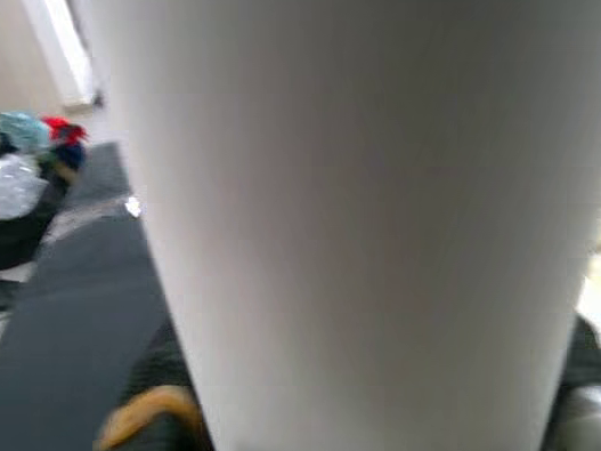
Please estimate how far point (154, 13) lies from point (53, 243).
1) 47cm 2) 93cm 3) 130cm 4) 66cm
1

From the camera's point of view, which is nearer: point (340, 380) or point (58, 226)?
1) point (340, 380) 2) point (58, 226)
1

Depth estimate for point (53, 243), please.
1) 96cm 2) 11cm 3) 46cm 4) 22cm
3

